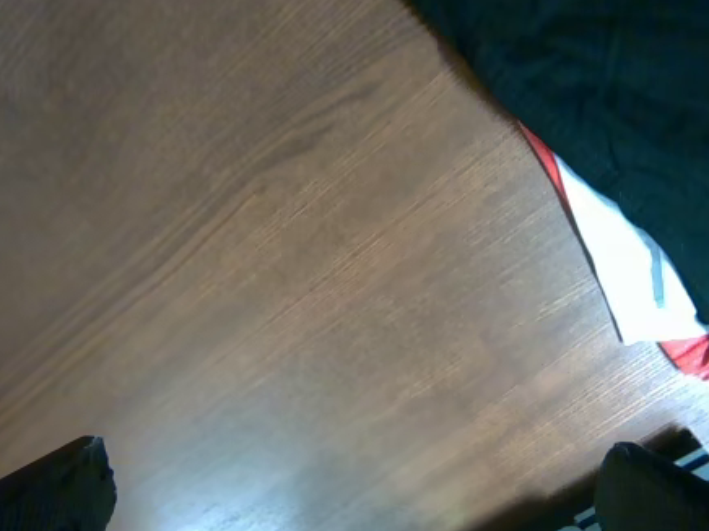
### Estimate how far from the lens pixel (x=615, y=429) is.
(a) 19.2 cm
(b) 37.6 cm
(b)

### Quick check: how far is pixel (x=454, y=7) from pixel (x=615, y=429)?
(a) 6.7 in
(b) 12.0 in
(b)

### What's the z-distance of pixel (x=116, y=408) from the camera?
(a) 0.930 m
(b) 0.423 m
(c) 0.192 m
(b)

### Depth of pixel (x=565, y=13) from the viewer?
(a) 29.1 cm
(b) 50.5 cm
(a)

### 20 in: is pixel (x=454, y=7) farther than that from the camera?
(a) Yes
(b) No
(b)

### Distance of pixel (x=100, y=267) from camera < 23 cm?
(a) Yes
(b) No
(b)

